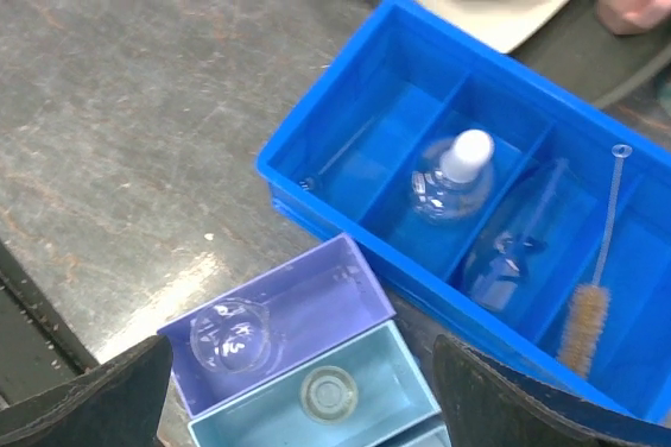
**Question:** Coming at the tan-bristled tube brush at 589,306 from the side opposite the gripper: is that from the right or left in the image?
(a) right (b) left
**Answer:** a

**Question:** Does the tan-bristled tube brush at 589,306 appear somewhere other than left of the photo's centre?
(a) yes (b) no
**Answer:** a

